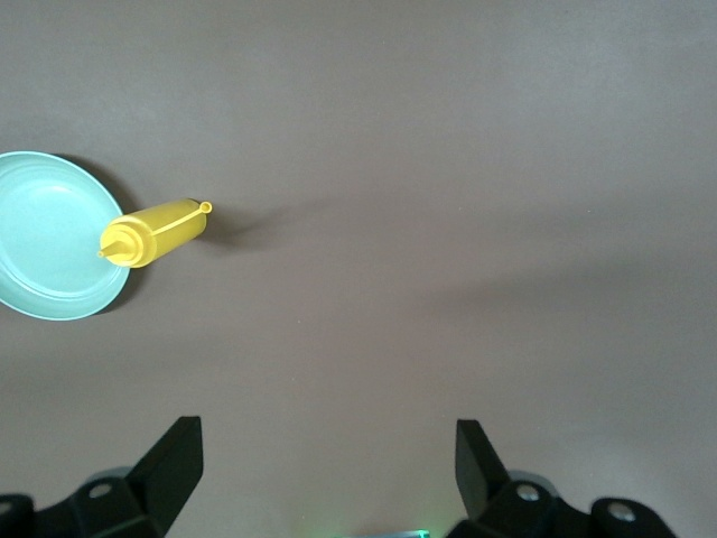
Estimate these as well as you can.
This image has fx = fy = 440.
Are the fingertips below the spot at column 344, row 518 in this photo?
No.
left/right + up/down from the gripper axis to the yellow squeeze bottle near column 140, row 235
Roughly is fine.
18 cm left, then 7 cm up.
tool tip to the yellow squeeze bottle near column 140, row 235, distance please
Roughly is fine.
Roughly 29 cm.
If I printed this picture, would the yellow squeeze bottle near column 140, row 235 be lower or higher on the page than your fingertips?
Higher.
